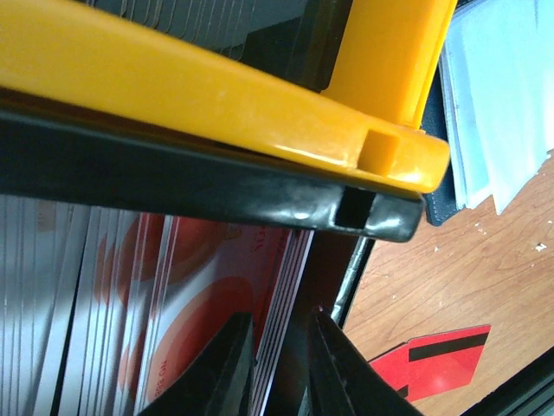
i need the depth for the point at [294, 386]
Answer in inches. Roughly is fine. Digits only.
5
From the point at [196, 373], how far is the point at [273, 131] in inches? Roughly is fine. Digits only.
2
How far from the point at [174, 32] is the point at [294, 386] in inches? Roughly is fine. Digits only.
5
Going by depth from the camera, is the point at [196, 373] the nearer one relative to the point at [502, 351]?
Yes.
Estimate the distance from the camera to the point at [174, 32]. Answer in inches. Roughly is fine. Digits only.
4
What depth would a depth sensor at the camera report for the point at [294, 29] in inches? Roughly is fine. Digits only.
5
